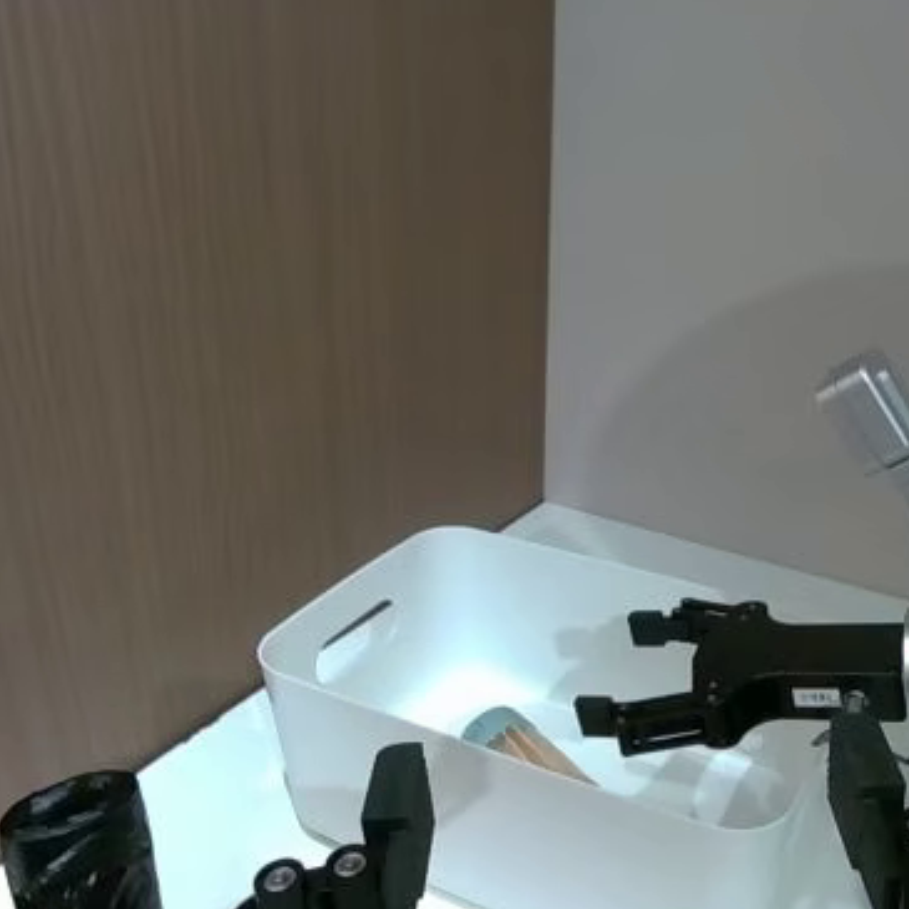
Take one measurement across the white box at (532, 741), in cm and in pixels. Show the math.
True span ≈ 21.9 cm
Opposite edges: (481, 906), (590, 560)
Span in the image = √((590 - 481)² + (906 - 560)²) = 363 px
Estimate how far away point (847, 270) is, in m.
0.75
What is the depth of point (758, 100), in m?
0.74
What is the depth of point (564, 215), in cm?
86.2
